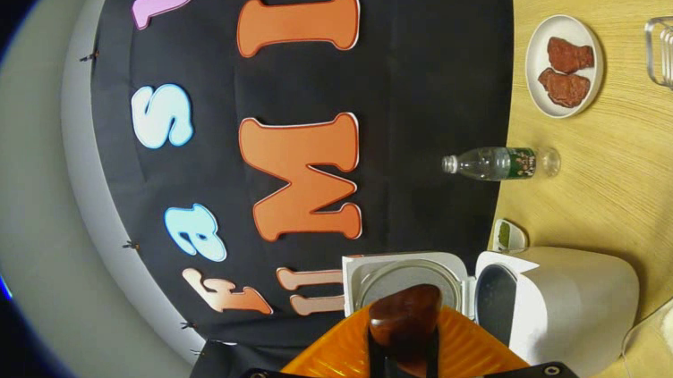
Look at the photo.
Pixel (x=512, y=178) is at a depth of 16.8 inches.
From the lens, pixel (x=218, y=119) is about 27.1 inches away.
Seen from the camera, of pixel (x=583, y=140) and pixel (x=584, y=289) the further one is pixel (x=583, y=140).
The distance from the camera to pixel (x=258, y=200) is 30.0 inches.
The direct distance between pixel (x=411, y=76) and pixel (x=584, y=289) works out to 23.7 inches.
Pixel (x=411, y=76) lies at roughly 23.9 inches from the camera.
